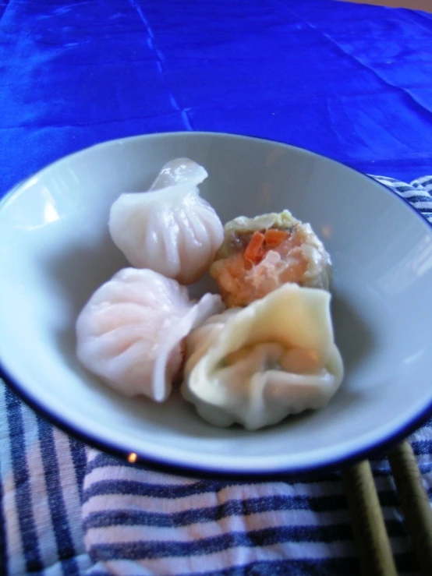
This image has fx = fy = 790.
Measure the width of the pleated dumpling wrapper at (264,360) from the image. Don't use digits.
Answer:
Two inches
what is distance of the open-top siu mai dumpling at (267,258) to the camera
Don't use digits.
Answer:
Eleven inches
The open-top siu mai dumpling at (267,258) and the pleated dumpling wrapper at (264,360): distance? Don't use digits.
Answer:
Two inches
